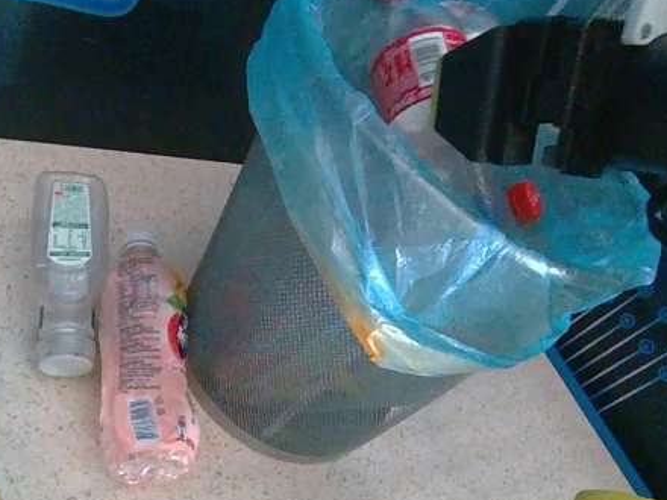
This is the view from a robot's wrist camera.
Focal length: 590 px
Prompt: Measuring distance in pixels from the image's bottom edge, which of the pink-label bottle near x=149, y=425 or the white-capped bottle near x=68, y=247 is closer?
A: the white-capped bottle B: the pink-label bottle
Response: B: the pink-label bottle

Prompt: With pixel columns counted from the left edge, is the pink-label bottle near x=149, y=425's column minus the centre column positive or negative?
A: negative B: positive
Response: A: negative

Prompt: Could the gripper sweep through the whole right half of the photo and hit the white-capped bottle near x=68, y=247?
A: yes B: no
Response: B: no

Prompt: If I push the white-capped bottle near x=68, y=247 from its left side, will it move away from the centre or toward the centre of the photo?
A: away from the centre B: toward the centre
Response: B: toward the centre

